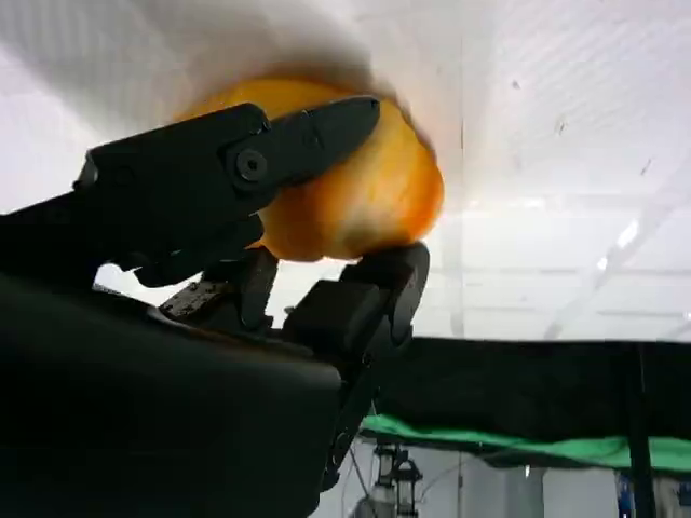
Operator: Now find how far pixel x=16, y=91 is from pixel x=520, y=70. Report lengths in mm. Digits only.
Robot: 184
Operator: Now find how far pixel x=348, y=38 is from pixel x=342, y=75. Report lengths in mm. Digits only.
Robot: 14
Operator: Now find how far pixel x=424, y=365 is from pixel x=512, y=57. Report lengths in mm. Digits only.
Robot: 635
Operator: For this image, determine the depth of pixel x=424, y=365. Report lengths in mm. Digits only.
Robot: 705
Operator: Need depth of pixel x=104, y=136 from the camera. Report lengths in mm. Digits only.
Robot: 184
Operator: How much further from the camera does pixel x=16, y=91 appear to be than pixel x=342, y=75, in mm? Digits only.
Robot: 29
